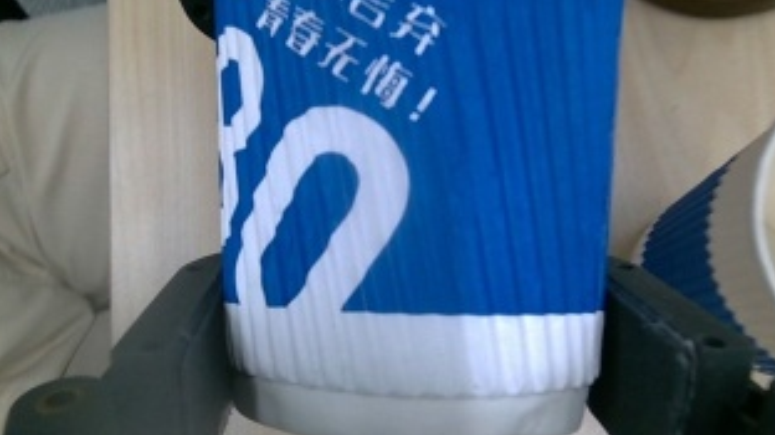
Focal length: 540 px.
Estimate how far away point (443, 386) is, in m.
0.07
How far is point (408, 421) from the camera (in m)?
0.07
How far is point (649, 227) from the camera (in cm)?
19.6
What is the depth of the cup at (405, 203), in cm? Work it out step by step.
Actual span: about 5.0 cm
Edges: (224, 203), (607, 203)
Span in the image = 607 - 224 = 383 px
Distance = focal length * actual span / span in the image = 540 * 5.0 / 383 = 7.0 cm
